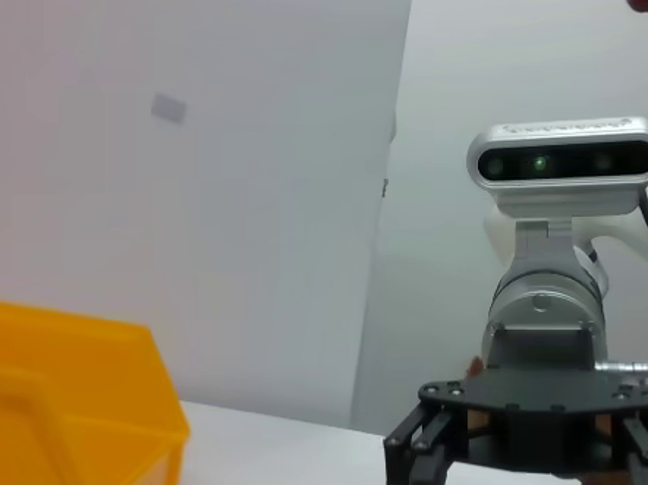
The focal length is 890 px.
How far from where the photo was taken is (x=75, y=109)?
825mm

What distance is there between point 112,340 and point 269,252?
306mm

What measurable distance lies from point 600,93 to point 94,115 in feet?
6.689

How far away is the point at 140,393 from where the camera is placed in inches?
21.17

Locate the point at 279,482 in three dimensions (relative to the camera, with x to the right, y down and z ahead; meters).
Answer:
(-0.033, 0.176, 0.651)

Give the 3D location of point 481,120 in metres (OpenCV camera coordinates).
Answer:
(0.460, -0.356, 2.613)

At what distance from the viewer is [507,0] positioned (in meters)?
2.560

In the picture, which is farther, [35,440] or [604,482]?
[604,482]

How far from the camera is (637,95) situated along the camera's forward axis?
8.426 feet

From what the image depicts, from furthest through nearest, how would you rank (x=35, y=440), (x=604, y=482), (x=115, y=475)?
1. (x=604, y=482)
2. (x=115, y=475)
3. (x=35, y=440)

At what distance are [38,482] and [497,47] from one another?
92.71 inches

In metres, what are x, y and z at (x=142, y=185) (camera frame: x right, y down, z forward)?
(-0.168, -0.053, 0.830)

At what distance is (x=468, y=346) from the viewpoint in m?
2.809

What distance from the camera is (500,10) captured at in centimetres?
256.6

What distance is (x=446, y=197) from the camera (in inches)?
106.44

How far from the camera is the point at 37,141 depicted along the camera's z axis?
0.829 m

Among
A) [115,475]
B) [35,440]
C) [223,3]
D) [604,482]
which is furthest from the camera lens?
[604,482]

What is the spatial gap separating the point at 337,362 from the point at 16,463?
450 mm

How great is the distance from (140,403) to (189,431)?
3.4cm

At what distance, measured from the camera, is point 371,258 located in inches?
32.56

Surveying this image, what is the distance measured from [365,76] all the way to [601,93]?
1.939 meters

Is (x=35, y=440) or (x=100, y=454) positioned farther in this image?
(x=100, y=454)

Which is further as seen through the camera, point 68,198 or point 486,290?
point 486,290
